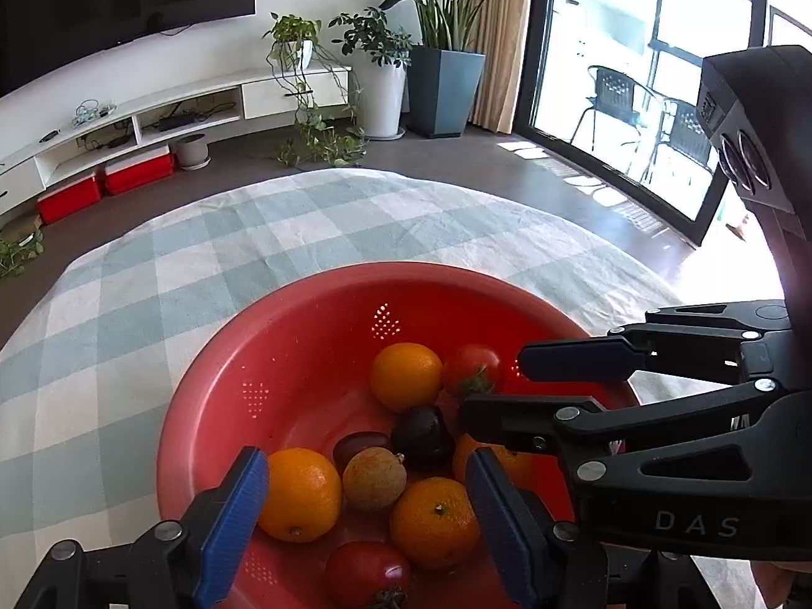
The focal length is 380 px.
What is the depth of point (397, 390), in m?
0.18
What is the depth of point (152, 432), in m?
0.19
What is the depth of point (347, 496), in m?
0.15
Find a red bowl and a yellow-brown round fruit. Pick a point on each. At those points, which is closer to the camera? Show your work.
Red bowl: at (283, 377), depth ≈ 18.3 cm
Yellow-brown round fruit: at (376, 473), depth ≈ 14.7 cm
Compare the depths: 14.7 < 18.3
Closer to the camera: yellow-brown round fruit
